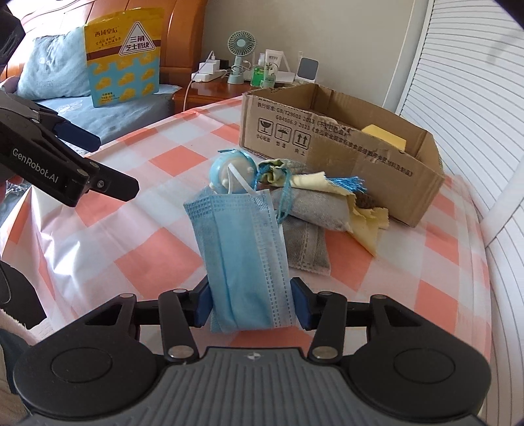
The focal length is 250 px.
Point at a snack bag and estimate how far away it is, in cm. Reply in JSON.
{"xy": [122, 55], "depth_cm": 52.3}
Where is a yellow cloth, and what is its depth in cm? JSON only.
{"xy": [366, 225], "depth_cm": 22.2}
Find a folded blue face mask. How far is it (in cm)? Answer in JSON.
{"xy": [242, 256], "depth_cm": 12.5}
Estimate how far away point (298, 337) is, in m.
0.151
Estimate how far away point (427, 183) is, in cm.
20.2
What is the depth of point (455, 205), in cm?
30.9
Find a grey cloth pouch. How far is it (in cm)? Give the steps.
Pixel: (314, 209)
Endpoints: (291, 205), (349, 214)
Apparent span = sqrt((349 - 291)**2 + (214 - 205)**2) = 59 px
Real span ~ 4.9 cm
Distance = focal length * real span / apparent span = 250 * 4.9 / 59 = 20.8 cm
